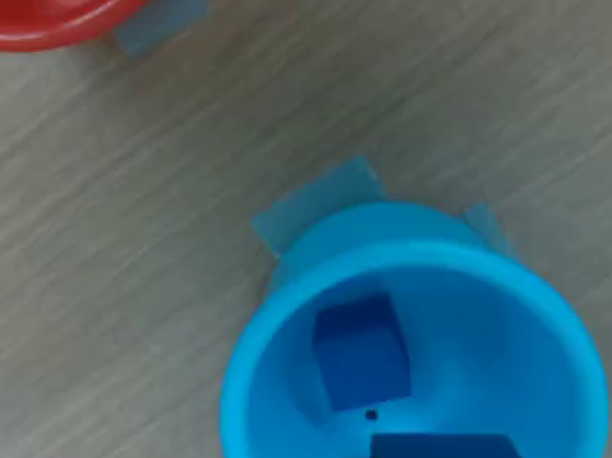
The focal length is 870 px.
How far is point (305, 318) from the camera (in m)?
0.29
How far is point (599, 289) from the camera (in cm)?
29.5
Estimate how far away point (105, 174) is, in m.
0.29
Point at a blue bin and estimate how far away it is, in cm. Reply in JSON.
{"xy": [503, 356], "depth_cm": 28.1}
